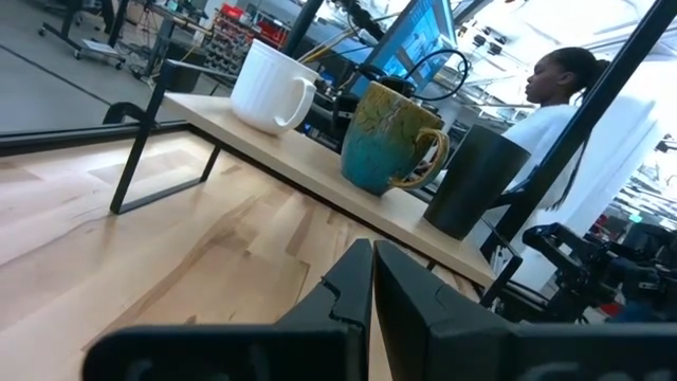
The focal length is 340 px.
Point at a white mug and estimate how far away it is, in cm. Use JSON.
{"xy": [273, 91], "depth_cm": 39.2}
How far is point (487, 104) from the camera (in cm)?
430.5
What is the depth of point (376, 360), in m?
0.38
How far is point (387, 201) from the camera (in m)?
0.43
